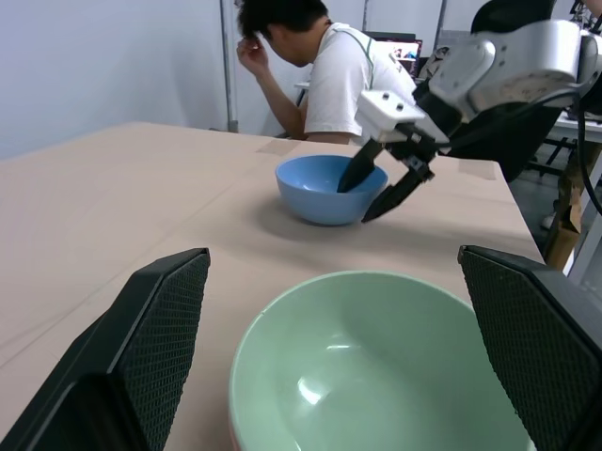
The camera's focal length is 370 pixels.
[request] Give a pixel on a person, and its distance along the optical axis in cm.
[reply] (320,67), 91.7 centimeters
